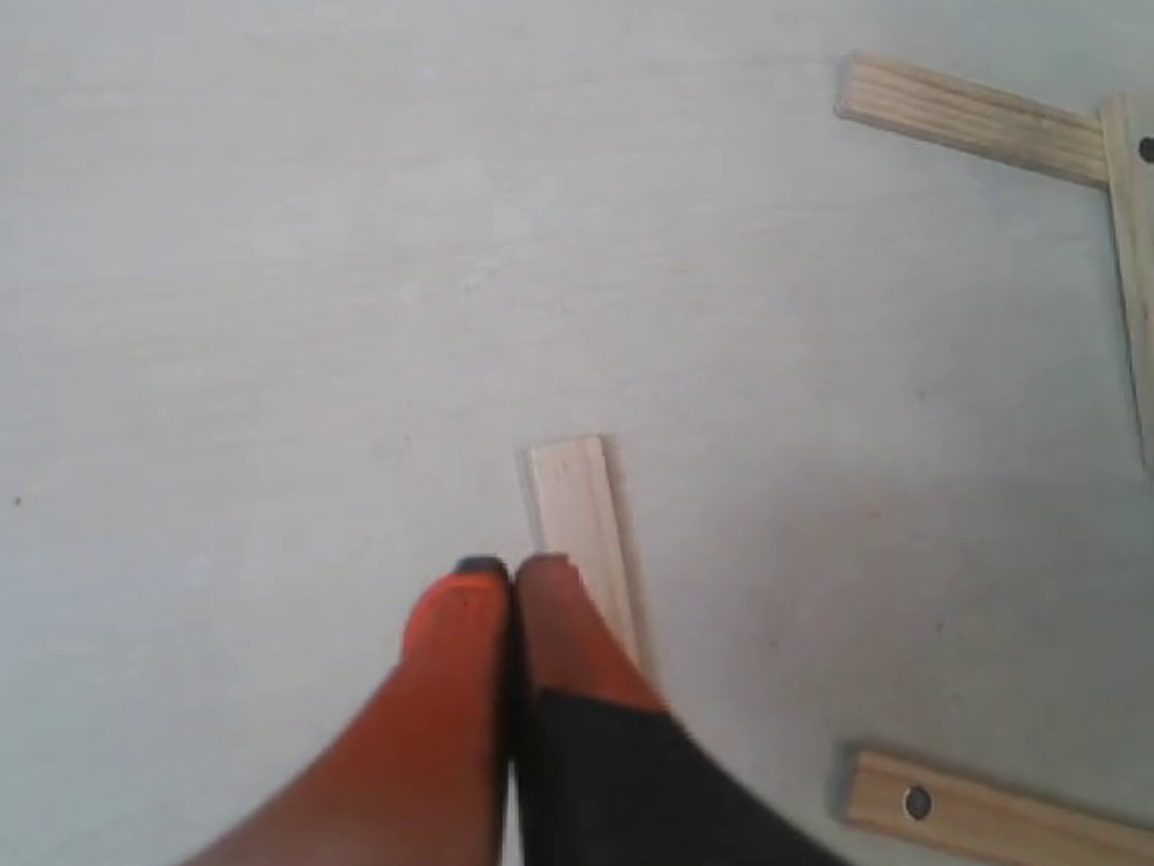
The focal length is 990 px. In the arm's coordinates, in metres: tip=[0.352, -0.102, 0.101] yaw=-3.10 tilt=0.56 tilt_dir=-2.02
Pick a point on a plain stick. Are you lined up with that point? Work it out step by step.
Plain stick: at (584, 531)
Where the gripper would land: (366, 562)
Offset right in the image: about 0.053 m
Offset up in the image: about 0.007 m
Image right, in the arm's axes = (cos(yaw), sin(yaw)) = (cos(-3.10), sin(-3.10)) = (-0.999, -0.042)
Image up, in the arm's axes = (-sin(yaw), cos(yaw)) = (0.042, -0.999)
Move = offset right * image right + offset up * image up = 0.053 * (-0.999, -0.042) + 0.007 * (0.042, -0.999) = (-0.053, -0.009) m
New position = tip + move = (0.352, -0.102) + (-0.053, -0.009) = (0.299, -0.111) m
Distance to move = sqrt((-0.053)^2 + (-0.009)^2) = 0.054 m
Lined up (within 0.02 m)? 0.054 >= 0.02, so no
